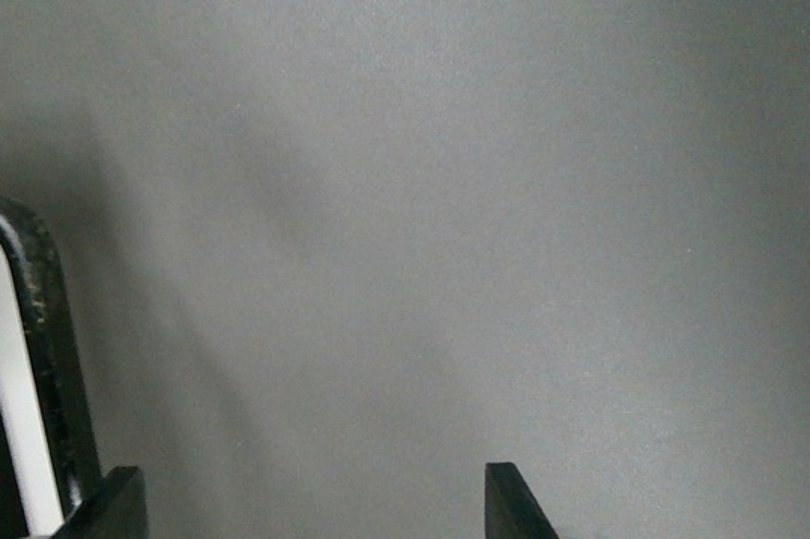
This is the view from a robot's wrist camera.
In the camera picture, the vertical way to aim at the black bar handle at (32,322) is up.
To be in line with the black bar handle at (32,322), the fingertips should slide 2.8 inches to the left.
